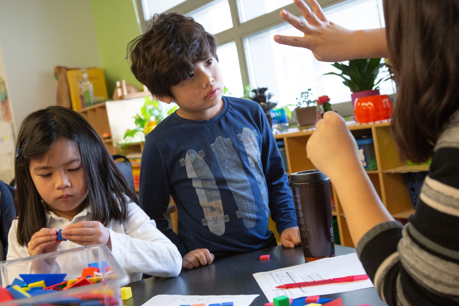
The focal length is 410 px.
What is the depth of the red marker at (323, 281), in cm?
77.5
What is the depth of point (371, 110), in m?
2.113
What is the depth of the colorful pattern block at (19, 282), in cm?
67.7
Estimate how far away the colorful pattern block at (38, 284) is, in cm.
67.7
